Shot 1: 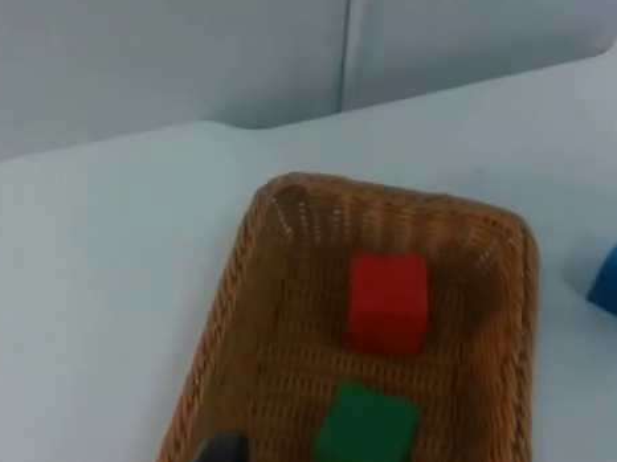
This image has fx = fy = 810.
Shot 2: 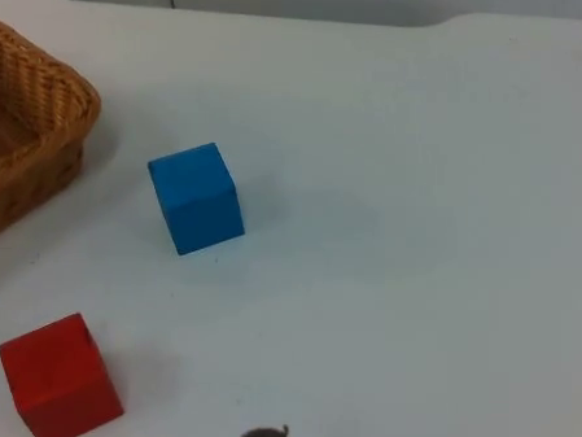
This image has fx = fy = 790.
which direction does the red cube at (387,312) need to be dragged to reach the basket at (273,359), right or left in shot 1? left
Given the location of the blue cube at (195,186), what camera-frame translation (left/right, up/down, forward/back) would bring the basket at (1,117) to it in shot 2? right 170 millimeters; down 66 millimeters; back 111 millimeters
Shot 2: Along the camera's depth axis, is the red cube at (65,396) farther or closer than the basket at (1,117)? closer
